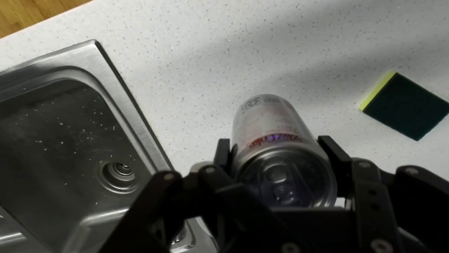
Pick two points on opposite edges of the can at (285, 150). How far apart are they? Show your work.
Actual size ≈ 5.1 cm
Edges: (232, 149), (324, 151)
Size in the image = √((324 − 232)² + (151 − 149)²) = 92 px
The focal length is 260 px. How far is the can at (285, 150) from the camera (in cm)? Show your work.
Distance = focal length × actual size ÷ size in the image = 260 × 5.1 ÷ 92 = 14.4 cm
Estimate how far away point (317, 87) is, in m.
0.377
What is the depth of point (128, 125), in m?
0.429
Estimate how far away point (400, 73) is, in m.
0.356
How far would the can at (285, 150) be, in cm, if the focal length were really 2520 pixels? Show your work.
Distance = focal length × actual size ÷ size in the image = 2520 × 5.1 ÷ 92 = 139.7 cm
